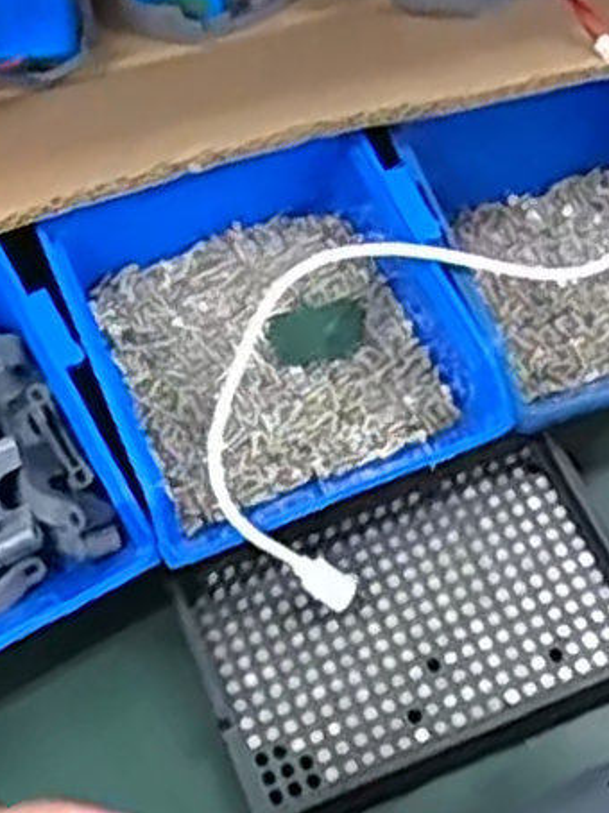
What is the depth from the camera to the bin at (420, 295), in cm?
43.3
